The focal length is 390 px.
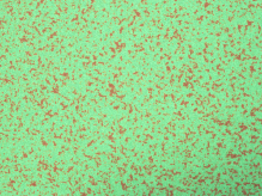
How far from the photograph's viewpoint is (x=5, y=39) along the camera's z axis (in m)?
0.150

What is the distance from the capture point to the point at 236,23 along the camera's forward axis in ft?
0.450

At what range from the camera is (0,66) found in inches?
5.99

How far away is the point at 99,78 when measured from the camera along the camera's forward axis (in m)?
0.147

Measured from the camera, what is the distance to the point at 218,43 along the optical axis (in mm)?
139
